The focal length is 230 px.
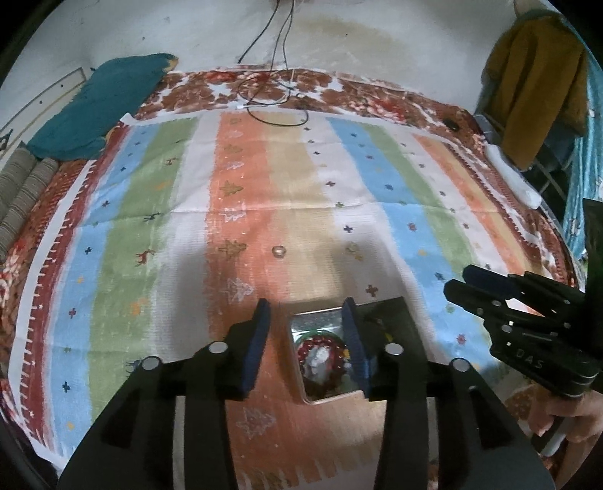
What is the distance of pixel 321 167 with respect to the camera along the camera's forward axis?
47.3 cm

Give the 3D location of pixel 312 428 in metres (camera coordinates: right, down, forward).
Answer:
(0.007, 0.197, 0.199)

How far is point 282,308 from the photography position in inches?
11.27

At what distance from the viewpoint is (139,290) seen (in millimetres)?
253

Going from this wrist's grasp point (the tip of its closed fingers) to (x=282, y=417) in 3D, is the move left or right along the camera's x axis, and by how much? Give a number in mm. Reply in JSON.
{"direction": "left", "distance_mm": 25}

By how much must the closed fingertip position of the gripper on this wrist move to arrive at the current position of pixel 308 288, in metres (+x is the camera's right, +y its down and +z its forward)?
(0.004, 0.019, 0.180)

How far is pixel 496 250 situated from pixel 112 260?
80.8 centimetres

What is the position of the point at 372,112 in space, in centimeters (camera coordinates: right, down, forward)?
(26.1, -52.7, 75.7)

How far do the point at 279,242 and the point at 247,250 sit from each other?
0.162 ft

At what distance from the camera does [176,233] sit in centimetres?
31.5

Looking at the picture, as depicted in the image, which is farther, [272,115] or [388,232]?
[272,115]

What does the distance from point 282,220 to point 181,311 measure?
0.207 meters

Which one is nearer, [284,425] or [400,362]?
[400,362]

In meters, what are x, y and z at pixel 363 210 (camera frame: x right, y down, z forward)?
(0.107, -0.072, 0.417)

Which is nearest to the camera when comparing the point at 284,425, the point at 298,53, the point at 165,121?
the point at 284,425

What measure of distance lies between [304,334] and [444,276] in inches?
10.75

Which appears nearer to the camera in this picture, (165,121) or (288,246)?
(288,246)

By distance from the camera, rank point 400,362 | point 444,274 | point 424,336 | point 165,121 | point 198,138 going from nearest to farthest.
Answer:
1. point 400,362
2. point 424,336
3. point 444,274
4. point 198,138
5. point 165,121

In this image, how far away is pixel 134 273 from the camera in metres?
0.265

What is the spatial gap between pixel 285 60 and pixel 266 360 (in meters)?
1.049

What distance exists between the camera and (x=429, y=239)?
1.347 feet

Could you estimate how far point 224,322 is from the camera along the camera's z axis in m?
0.255

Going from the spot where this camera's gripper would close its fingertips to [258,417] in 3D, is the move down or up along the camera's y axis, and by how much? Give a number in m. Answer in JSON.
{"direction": "down", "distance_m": 0.147}

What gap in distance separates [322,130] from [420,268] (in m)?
0.444

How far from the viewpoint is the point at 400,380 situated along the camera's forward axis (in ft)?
0.204

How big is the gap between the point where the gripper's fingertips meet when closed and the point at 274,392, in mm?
157

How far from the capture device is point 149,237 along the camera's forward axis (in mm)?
302
